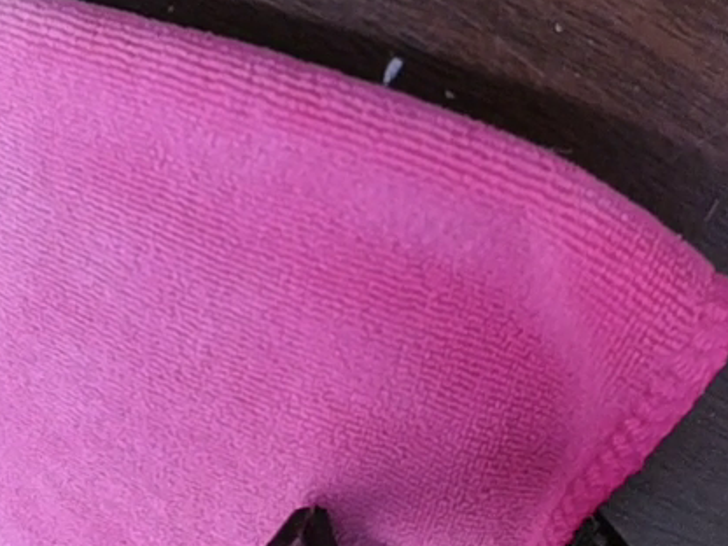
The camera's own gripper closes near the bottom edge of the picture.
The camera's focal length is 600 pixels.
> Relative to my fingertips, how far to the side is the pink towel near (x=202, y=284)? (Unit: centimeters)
left 3.6 centimeters
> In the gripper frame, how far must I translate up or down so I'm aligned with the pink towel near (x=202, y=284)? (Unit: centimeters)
up 4.5 centimeters
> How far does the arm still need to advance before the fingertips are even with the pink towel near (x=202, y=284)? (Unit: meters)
approximately 0.010 meters
